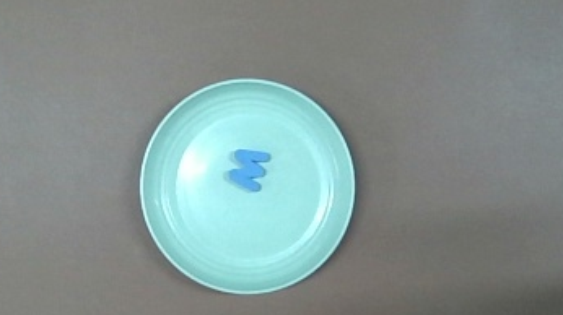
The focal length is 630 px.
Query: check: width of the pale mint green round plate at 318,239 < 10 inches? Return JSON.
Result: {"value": true}
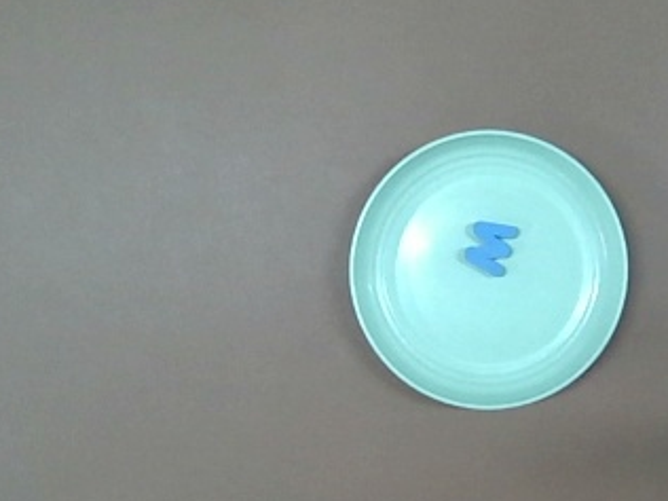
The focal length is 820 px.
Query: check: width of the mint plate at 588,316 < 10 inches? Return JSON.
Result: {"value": true}
